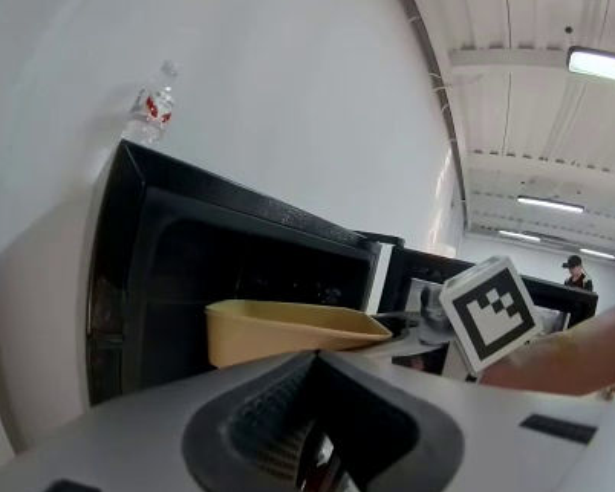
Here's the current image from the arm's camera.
### Compute the norm of the vector from the container at (283, 329) to pixel (152, 133). I need it in centimetres. Format: JSON
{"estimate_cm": 37.0}

### Who is nearer to the camera, the container at (283, 329) or pixel (384, 320)? Format: JSON
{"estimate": "container at (283, 329)"}

### From the camera, how far is pixel (438, 205) (centimetres)? Format: JSON
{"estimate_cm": 260.0}

### I want to know how far pixel (343, 35) is from the camera. I need it in centimetres. Format: JSON
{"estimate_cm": 70.7}

### Depth comparison between pixel (484, 164) and pixel (152, 133): which is farther? Format: JSON
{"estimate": "pixel (484, 164)"}

